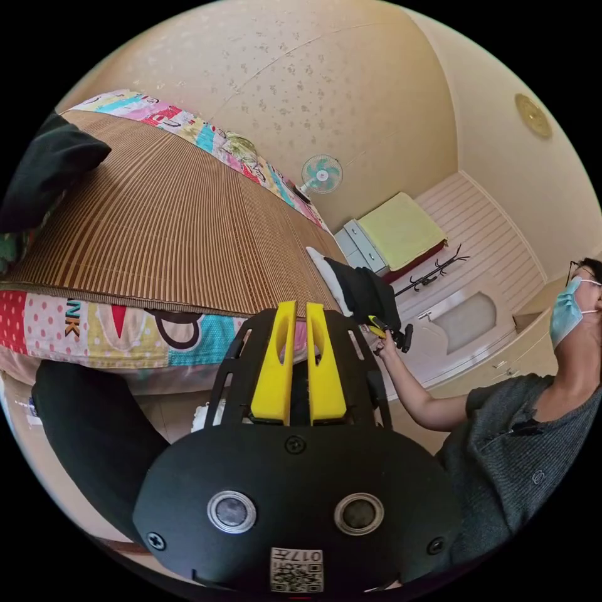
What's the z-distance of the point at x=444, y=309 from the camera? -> Maybe 1.88 m.
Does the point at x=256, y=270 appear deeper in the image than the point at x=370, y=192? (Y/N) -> N
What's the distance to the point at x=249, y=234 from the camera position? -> 0.50 m.
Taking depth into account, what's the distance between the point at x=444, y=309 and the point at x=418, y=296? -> Approximately 0.39 m.
